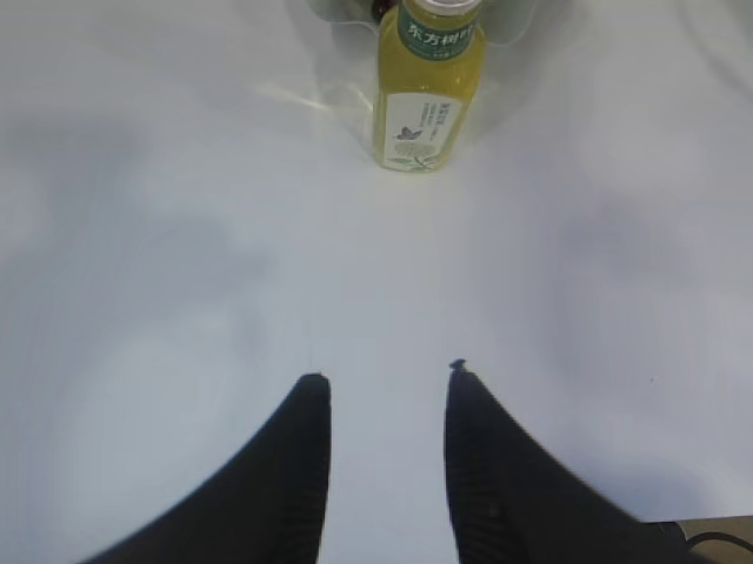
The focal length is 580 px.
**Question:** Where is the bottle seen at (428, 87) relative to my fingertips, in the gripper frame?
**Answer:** Right 1.0 in / up 1.9 in / forward 9.3 in

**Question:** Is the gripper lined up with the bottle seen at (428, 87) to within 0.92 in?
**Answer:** No

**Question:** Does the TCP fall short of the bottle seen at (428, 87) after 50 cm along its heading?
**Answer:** No

